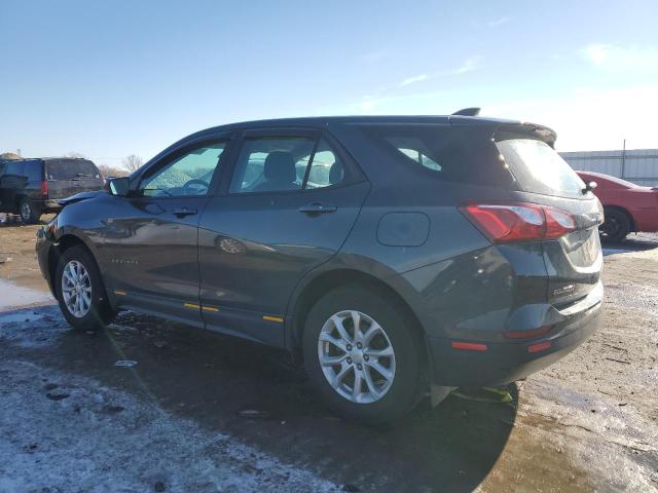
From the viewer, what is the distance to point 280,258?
3.49 meters

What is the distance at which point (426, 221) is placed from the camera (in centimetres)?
295

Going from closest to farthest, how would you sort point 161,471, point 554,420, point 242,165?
point 161,471 < point 554,420 < point 242,165

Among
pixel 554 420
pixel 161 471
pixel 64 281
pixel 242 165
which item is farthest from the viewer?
pixel 64 281

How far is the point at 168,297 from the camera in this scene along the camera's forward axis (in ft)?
14.1

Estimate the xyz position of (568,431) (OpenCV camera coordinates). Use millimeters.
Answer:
(1410, 1094, 3242)

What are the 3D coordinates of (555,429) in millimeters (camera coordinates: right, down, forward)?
(1345, 1089, 3262)

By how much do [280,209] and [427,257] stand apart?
1094 millimetres

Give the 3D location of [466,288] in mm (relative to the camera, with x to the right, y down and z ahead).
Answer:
(703, 213, 2816)

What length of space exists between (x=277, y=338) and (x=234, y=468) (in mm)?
985

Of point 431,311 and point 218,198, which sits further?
point 218,198

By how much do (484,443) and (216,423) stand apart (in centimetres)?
157

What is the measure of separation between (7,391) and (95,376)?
1.81 ft

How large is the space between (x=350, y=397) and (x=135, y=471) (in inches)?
48.7

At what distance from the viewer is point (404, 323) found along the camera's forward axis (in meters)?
3.04

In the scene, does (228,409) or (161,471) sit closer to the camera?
(161,471)

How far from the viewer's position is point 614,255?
945 cm

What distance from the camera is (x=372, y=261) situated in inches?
120

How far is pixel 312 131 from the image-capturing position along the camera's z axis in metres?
3.66

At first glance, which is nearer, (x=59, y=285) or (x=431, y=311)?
(x=431, y=311)

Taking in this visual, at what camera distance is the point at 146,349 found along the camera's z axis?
4.64m

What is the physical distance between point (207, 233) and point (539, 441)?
2.51 metres

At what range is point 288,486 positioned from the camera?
8.70 feet
